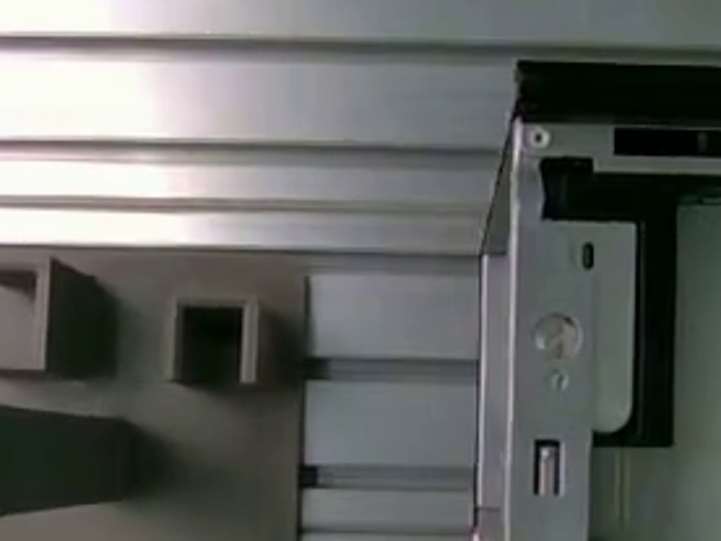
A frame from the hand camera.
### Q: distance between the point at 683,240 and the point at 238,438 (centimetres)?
About 20.3 cm, straight-line.

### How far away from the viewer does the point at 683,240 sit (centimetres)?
About 22.0 cm from the camera.

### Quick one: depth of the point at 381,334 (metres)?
Somewhere near 0.382 m.

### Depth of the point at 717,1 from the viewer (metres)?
Estimated at 0.394 m.

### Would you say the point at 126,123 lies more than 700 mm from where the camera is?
no

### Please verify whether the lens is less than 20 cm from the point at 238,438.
no

